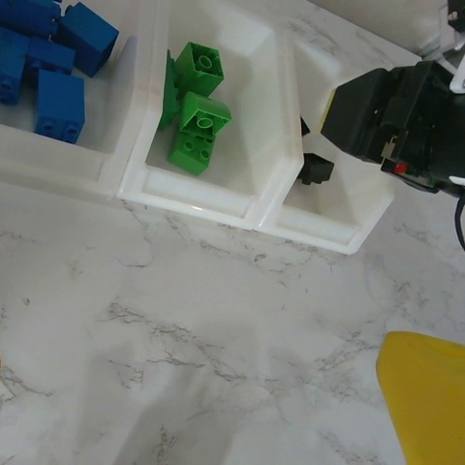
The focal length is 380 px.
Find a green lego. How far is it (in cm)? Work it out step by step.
Pixel: (199, 63)
Endpoints: (175, 70), (222, 68)
Apparent size = √((222 - 175)² + (70 - 68)²) = 47 px
Actual size ≈ 4.2 cm
Depth = focal length × actual size / apparent size = 380 × 4.2 / 47 = 34.0 cm
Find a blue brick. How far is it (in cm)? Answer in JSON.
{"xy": [1, 48], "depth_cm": 25.8}
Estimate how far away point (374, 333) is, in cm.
38.8
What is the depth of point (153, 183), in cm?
27.2
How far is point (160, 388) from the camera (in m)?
0.270
